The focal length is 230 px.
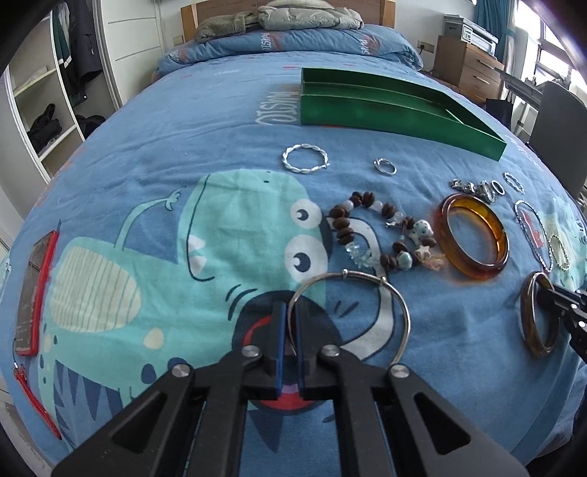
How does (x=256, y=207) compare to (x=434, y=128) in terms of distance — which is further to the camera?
(x=434, y=128)

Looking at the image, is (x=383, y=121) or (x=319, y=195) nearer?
(x=319, y=195)

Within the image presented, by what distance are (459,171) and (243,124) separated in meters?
0.247

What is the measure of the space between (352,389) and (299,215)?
11.5 cm

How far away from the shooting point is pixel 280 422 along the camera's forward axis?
0.087 m

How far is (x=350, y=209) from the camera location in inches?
5.91

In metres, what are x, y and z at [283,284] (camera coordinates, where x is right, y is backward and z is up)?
(-0.004, -0.129, -0.022)

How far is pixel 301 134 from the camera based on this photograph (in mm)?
209

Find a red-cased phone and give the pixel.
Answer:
[35, 294]

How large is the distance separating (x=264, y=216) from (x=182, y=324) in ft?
0.289

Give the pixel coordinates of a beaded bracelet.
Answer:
(367,228)

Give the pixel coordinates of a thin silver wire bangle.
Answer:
(402,305)

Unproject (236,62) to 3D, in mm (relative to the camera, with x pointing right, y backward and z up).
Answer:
(-207, -631, 709)

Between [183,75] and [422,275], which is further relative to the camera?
[183,75]

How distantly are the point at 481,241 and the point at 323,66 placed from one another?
25.23 inches

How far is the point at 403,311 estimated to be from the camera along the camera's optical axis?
116 mm

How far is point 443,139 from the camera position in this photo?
206 millimetres

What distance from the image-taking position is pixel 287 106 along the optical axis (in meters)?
0.258

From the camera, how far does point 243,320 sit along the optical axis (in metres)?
0.119

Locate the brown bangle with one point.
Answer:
(528,323)

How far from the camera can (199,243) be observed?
14.4cm
